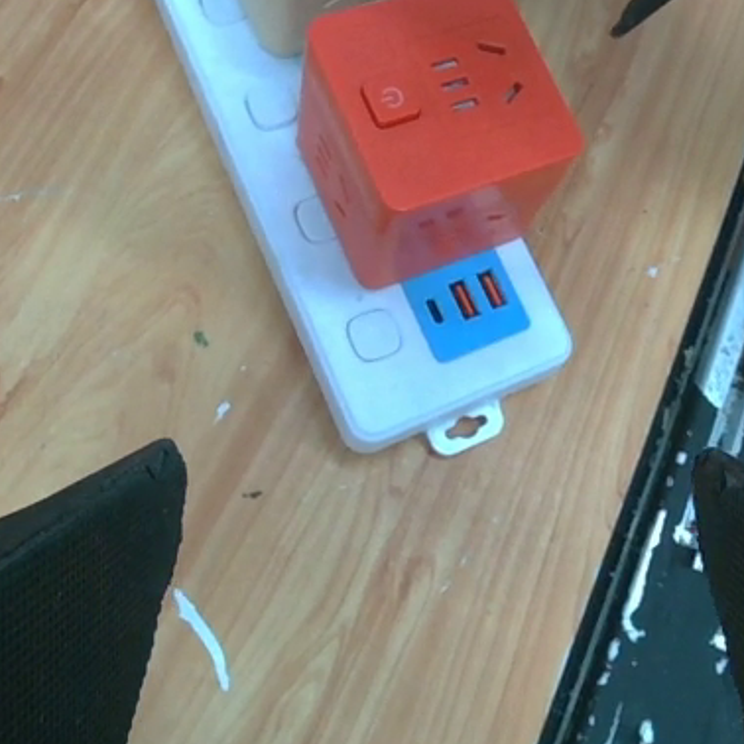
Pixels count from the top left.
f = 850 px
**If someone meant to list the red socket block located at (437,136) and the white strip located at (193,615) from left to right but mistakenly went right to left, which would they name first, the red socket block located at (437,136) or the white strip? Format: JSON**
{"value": "the red socket block"}

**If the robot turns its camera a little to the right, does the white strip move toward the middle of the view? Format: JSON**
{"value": "no"}

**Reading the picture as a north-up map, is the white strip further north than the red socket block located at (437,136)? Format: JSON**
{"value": "no"}

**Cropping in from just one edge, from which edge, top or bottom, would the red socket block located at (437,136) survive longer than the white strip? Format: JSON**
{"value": "bottom"}

